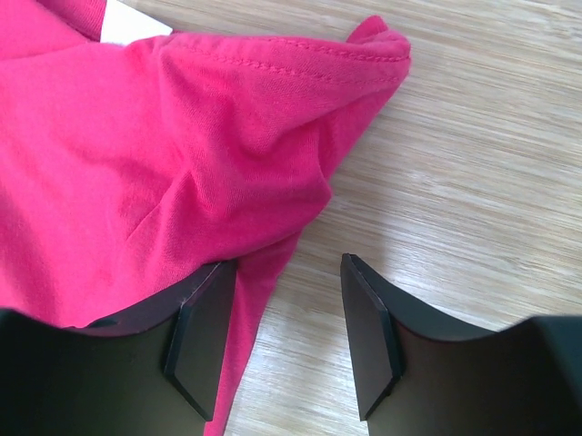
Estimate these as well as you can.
**Question:** How far the fingers are from the small white tag seen at column 125, row 26?
(A) 21 cm
(B) 12 cm
(C) 6 cm
**Answer:** B

